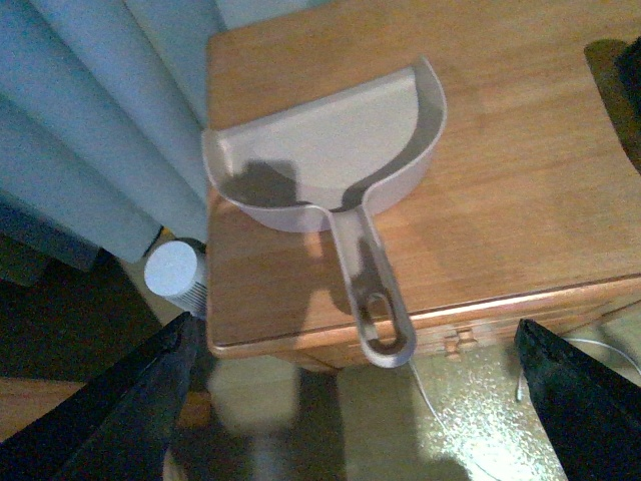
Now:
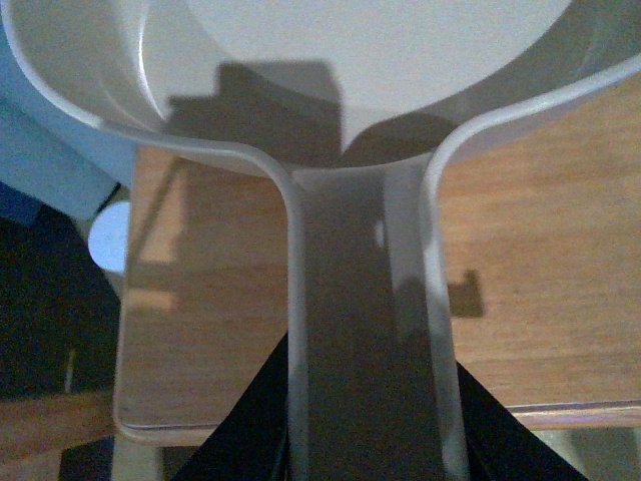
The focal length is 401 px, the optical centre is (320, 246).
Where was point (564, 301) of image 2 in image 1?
[449, 253]
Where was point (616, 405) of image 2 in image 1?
[477, 302]
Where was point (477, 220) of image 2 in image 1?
[402, 216]
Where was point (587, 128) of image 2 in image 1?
[459, 163]
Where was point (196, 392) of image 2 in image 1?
[254, 321]
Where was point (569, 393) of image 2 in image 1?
[453, 299]
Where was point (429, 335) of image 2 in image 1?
on the gripper
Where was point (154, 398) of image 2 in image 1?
[231, 327]
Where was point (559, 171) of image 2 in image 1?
[445, 187]
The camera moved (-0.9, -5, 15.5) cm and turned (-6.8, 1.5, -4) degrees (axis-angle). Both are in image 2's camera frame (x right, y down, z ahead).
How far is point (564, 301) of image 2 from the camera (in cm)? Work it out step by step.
In image 1: (449, 253)
Lens distortion: small
Corrected for the turn = (449, 253) rotated by (6.8, -1.5, 4) degrees = (439, 214)
Shift in x = 439 - 564 = -125 px
Pixels from centre = 439 - 320 = 119 px
Depth = (focal length · move right - pixels from centre · move ahead) / shift = (401 · (-0.9) - 119 · 15.5) / (-125) = (-360.9 - 1844.5) / (-125) = -2205.4 / (-125) = 17.6 cm
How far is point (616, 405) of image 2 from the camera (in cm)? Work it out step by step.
In image 1: (477, 302)
Lens distortion: small
Corrected for the turn = (477, 302) rotated by (6.8, -1.5, 4) degrees = (461, 264)
Shift in x = 461 - 616 = -155 px
Pixels from centre = 461 - 320 = 141 px
Depth = (focal length · move right - pixels from centre · move ahead) / shift = (401 · (-0.9) - 141 · 15.5) / (-155) = (-360.9 - 2185.5) / (-155) = -2546.4 / (-155) = 16.4 cm
